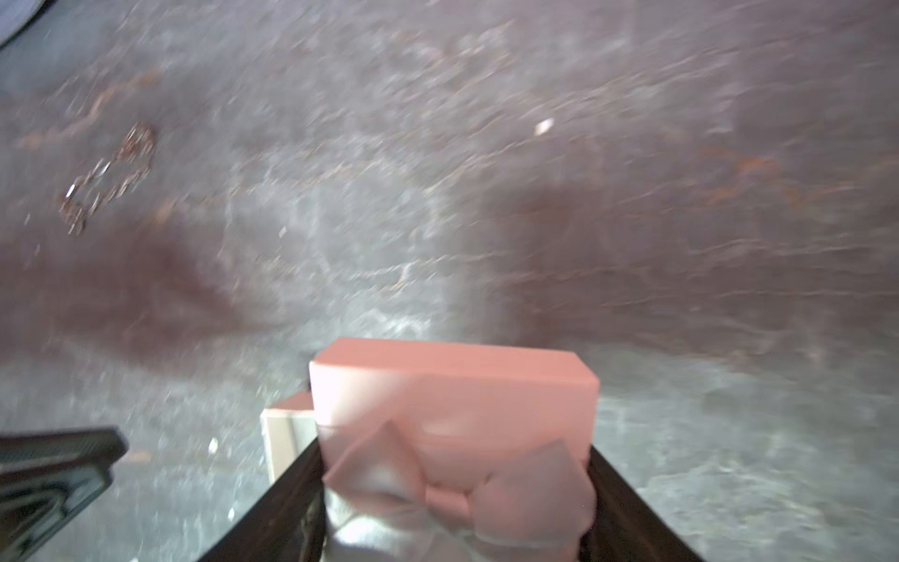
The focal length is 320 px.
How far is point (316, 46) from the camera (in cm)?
20.4
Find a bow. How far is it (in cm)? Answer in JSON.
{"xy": [532, 506], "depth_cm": 6.9}
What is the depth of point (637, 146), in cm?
15.7
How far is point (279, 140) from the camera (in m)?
0.21
